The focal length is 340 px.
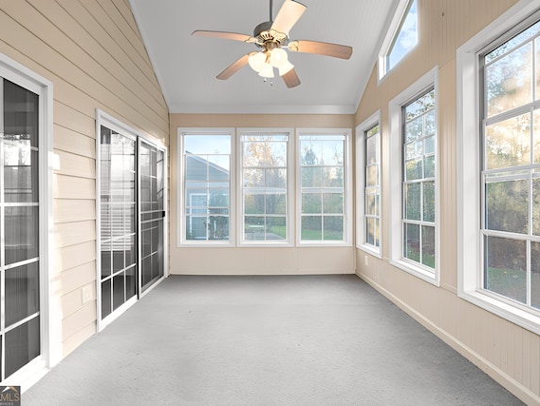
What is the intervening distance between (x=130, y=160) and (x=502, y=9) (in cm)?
365

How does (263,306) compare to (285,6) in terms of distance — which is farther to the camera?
(263,306)

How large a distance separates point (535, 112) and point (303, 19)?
2.85m

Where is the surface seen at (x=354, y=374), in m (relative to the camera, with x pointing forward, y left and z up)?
(2.44, -0.60, -1.21)

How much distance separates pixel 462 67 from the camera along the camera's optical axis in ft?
8.99

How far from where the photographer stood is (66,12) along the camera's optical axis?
8.57 ft

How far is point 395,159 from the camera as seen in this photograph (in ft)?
13.5

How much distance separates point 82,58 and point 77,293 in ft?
6.44

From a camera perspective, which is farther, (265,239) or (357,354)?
(265,239)

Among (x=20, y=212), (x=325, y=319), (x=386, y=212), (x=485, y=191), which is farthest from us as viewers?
(x=386, y=212)

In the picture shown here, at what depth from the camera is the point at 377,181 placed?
193 inches

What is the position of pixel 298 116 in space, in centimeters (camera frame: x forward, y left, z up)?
(572, -47, 144)

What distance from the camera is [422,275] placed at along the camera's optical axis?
11.2 feet

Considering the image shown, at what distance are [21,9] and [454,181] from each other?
11.0ft

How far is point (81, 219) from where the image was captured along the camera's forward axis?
9.39ft

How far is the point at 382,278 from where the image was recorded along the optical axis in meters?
4.53

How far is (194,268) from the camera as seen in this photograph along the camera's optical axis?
5685 millimetres

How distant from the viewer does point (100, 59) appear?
3.15 metres

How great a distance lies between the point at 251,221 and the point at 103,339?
123 inches

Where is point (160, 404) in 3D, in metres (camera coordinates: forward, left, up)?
(2.06, 0.66, -1.22)

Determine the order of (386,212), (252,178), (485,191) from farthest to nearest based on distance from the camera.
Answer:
(252,178)
(386,212)
(485,191)

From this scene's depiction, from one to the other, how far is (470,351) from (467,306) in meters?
0.33

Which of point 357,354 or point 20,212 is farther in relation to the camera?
point 357,354
